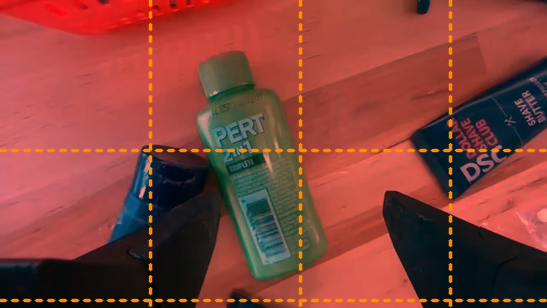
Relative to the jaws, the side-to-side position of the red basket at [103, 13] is 7 centimetres to the left.
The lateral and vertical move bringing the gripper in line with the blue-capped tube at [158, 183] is 5 centimetres to the left and 1 centimetre up.
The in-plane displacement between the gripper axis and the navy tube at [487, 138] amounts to 10 centimetres to the right and 1 centimetre up.
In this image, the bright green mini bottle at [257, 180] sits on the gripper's left.
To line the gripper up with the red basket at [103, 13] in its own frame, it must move 7 centimetres up.
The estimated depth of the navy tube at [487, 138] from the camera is 15 centimetres.
